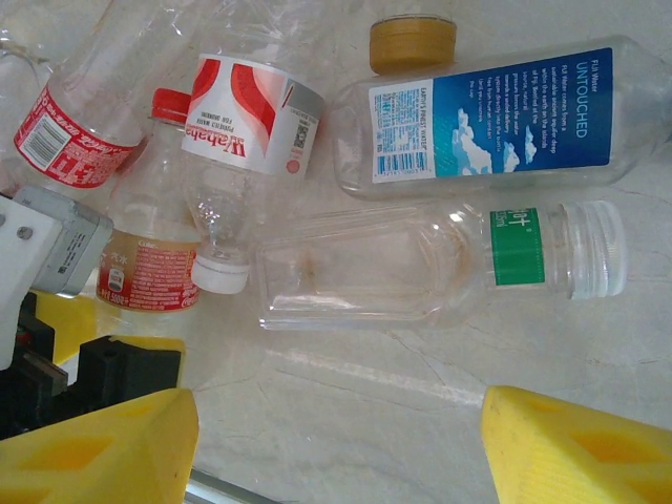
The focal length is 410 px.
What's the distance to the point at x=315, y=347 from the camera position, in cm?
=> roughly 25.9 centimeters
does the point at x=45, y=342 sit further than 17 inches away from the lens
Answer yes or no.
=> no
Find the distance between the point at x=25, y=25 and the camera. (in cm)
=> roughly 33.9 centimeters
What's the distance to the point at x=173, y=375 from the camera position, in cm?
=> roughly 22.8 centimeters
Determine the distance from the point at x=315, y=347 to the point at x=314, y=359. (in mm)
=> roughly 8 millimeters
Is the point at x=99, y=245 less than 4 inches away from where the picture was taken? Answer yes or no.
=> no
